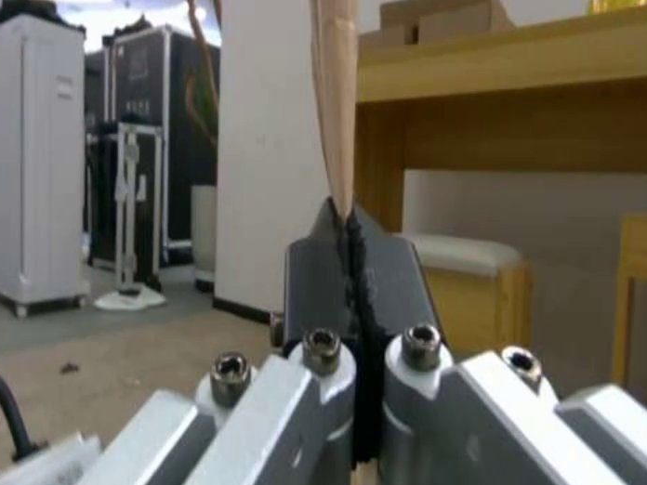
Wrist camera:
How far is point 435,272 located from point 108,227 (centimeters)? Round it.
232 centimeters

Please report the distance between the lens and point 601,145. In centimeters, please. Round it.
127 centimeters

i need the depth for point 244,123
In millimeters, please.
2117 millimeters

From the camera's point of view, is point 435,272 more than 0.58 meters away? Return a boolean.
true

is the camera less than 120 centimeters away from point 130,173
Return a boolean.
false

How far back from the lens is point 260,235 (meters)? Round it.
2.08 meters

